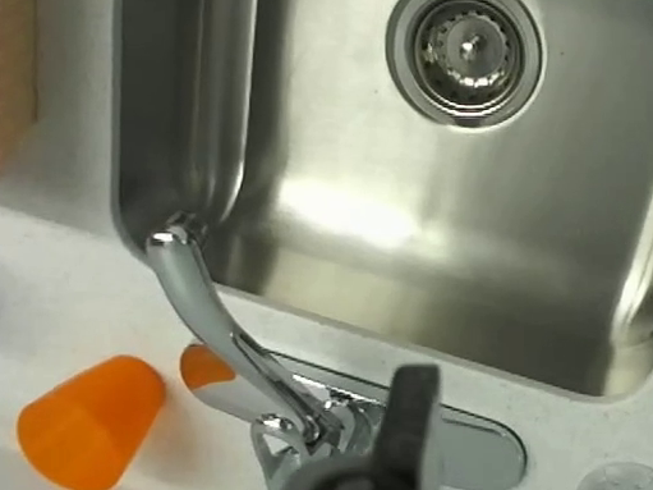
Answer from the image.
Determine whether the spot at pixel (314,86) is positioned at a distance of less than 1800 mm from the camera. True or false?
True.
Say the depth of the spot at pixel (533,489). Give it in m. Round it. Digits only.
0.64
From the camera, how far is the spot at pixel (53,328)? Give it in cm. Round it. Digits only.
74
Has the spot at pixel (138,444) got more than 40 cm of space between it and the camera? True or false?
True.
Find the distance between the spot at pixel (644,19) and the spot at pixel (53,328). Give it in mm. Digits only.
480
